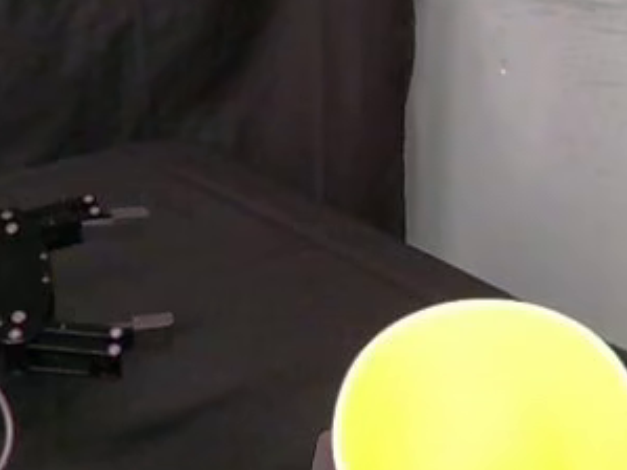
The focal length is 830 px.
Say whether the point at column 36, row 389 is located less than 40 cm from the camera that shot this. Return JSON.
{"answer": false}

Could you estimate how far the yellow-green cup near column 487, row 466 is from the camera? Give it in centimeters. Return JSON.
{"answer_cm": 18.5}

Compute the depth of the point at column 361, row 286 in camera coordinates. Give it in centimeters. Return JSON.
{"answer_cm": 60.9}

